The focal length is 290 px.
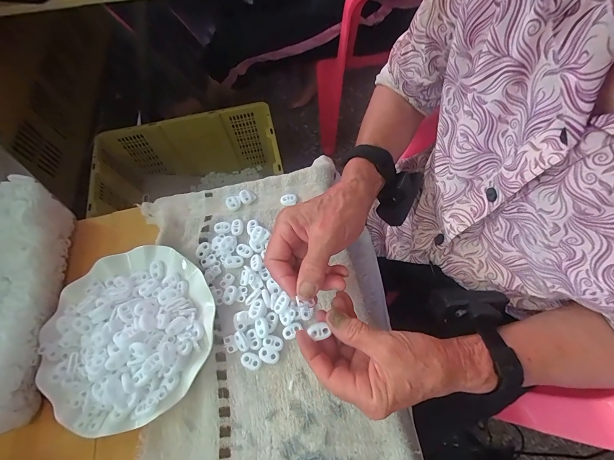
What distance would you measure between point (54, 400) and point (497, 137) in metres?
0.491

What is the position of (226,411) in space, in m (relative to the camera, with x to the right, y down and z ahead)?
(-0.082, 0.184, 0.298)

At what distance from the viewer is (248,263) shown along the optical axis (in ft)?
1.201

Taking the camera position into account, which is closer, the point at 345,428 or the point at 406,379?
the point at 406,379

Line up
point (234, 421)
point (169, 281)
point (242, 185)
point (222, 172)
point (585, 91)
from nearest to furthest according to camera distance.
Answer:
point (585, 91) → point (234, 421) → point (169, 281) → point (242, 185) → point (222, 172)

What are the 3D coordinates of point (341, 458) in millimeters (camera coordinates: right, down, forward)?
(33, 218, 280)

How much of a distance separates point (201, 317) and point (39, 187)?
0.251 m

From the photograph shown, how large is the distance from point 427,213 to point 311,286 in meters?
0.209

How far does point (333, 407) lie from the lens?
0.298 metres

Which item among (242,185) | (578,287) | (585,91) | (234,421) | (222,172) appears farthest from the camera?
(222,172)

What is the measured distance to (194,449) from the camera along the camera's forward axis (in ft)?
0.943

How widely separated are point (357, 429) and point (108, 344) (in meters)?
0.263

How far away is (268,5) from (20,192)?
71.6 centimetres

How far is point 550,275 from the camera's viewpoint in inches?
11.18

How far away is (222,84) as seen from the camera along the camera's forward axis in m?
0.801

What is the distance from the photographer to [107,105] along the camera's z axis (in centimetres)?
121.6

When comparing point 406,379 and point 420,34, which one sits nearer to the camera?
point 406,379

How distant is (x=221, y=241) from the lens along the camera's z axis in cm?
37.3

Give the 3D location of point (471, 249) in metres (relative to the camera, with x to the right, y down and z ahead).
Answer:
(0.196, 0.023, 0.352)

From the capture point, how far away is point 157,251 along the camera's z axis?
35.7 centimetres

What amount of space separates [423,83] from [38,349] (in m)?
0.516

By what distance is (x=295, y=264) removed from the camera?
0.297m
